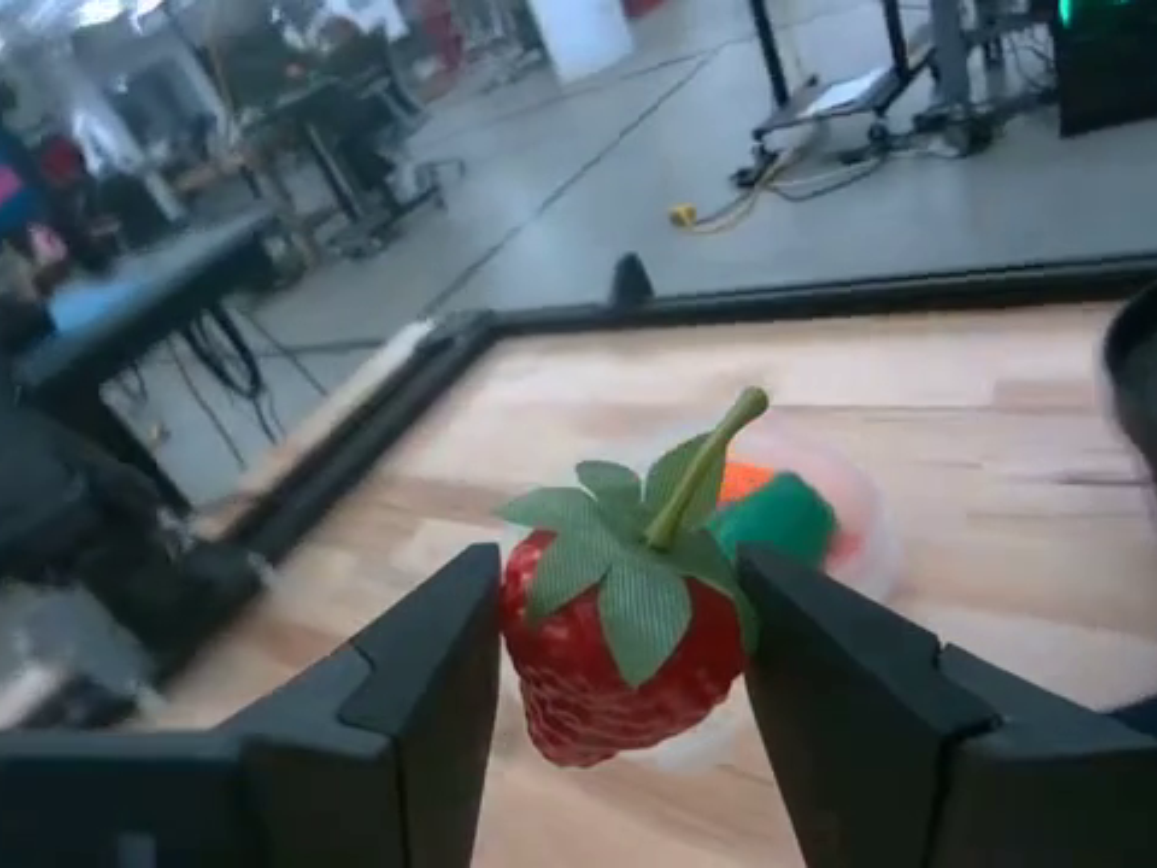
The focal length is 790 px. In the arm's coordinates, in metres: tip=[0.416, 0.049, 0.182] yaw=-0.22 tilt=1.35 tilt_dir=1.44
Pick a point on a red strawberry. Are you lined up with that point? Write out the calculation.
Red strawberry: pixel (615, 632)
Spot straight below the gripper: (622, 572)
Offset right in the picture ≈ 0.000 m
Offset up in the picture ≈ -0.018 m
Picture right, in the arm's axes = (cos(yaw), sin(yaw)) = (cos(-0.22), sin(-0.22)) = (0.976, -0.218)
Picture up, in the arm's axes = (-sin(yaw), cos(yaw)) = (0.218, 0.976)
Move = offset right * picture right + offset up * picture up = 0.000 * (0.976, -0.218) + (-0.018) * (0.218, 0.976) = (-0.004, -0.018) m
Goal = tip + move = (0.416, 0.049) + (-0.004, -0.018) = (0.412, 0.031) m
Distance to move = sqrt((-0.004)^2 + (-0.018)^2) = 0.018 m
Lined up (within 0.02 m)? 0.018 < 0.02, so yes
